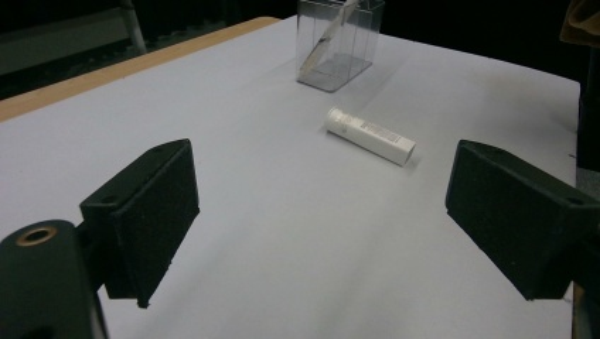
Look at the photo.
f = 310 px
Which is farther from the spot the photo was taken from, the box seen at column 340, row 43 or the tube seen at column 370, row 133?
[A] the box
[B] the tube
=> [A]
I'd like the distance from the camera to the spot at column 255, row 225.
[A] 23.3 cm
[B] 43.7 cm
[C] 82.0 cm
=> [A]
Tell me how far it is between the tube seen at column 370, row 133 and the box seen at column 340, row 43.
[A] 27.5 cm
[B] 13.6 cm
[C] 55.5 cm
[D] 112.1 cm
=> [B]
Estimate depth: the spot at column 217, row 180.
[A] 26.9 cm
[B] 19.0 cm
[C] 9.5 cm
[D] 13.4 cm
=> [A]
